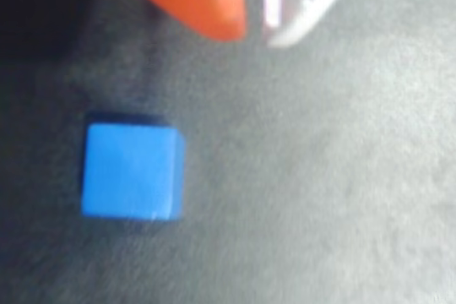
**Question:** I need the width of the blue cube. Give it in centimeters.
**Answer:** 4.0 centimeters

